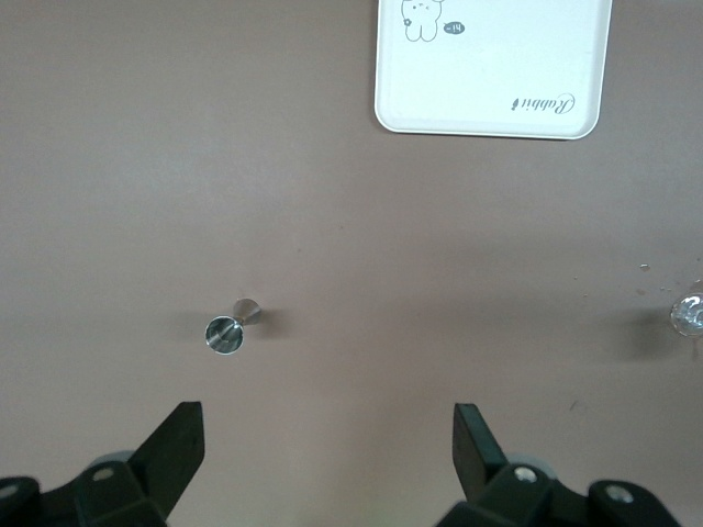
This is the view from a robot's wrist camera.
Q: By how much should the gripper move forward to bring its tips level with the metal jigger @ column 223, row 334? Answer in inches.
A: Roughly 14.1 inches.
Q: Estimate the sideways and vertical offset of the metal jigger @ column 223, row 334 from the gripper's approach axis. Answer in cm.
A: Move 15.3 centimetres left and 5.1 centimetres down.
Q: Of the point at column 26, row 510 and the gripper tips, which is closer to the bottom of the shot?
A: The point at column 26, row 510 is nearer the bottom of the shot than the gripper tips.
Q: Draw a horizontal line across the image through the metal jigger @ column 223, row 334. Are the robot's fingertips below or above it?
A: The robot's fingertips appear below the metal jigger @ column 223, row 334 in the image.
